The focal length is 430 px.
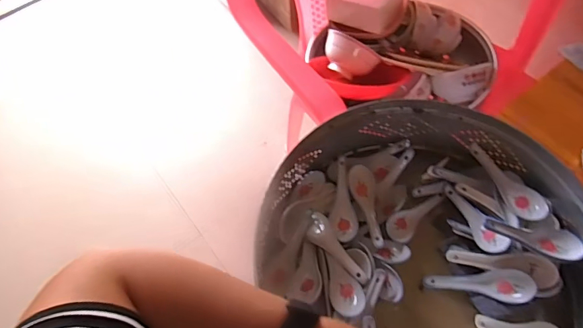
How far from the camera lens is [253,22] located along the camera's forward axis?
0.693 m

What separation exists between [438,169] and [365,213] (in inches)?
4.83

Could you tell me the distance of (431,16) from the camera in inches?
33.85

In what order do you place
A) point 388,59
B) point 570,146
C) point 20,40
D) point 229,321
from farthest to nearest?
point 20,40 > point 388,59 > point 570,146 > point 229,321

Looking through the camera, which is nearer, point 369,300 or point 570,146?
point 369,300

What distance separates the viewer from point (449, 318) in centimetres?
53.0

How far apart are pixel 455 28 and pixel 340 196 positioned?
46.9 centimetres

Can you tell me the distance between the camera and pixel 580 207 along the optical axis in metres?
0.494

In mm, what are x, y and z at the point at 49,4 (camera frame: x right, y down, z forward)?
(-967, -634, 1698)

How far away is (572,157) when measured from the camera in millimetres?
632

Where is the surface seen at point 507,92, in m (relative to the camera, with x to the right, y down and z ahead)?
(0.455, -0.149, 0.894)

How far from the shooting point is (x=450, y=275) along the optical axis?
560 mm

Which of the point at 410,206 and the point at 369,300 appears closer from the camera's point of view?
the point at 369,300

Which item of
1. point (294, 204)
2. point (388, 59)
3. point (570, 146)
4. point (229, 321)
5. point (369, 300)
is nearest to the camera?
point (229, 321)

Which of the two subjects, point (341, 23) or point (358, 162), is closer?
point (358, 162)

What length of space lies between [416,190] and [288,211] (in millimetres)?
185

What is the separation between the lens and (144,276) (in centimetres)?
29.0

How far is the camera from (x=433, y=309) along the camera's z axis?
1.760 ft

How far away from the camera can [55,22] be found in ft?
5.499

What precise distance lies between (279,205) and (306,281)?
0.101 metres

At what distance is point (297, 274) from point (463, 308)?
211 millimetres

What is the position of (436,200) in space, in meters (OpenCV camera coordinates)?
(0.203, 0.051, 0.597)

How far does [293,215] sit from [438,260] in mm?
203
